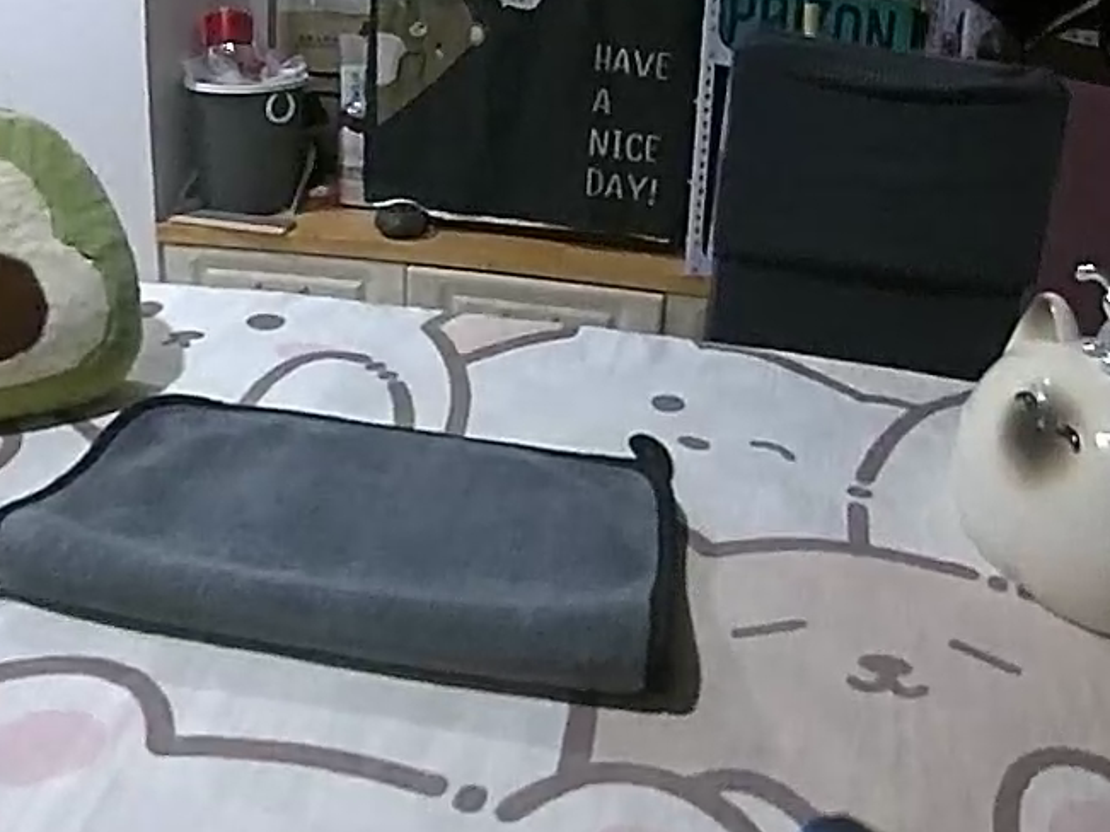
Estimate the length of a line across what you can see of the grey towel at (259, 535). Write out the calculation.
Real size: about 29.6 cm
Edges: (1, 513), (678, 573)
Apparent size = sqrt((678 - 1)^2 + (573 - 513)^2) = 680 px
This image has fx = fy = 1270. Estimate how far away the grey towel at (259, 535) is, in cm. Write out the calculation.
Distance = focal length * real size / apparent size = 1270 * 29.6 / 680 = 55.3 cm
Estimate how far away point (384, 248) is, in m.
2.35
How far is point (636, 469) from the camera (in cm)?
62.1
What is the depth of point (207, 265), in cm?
244.0
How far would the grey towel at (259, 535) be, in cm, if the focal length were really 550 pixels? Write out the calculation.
Distance = focal length * real size / apparent size = 550 * 29.6 / 680 = 23.9 cm
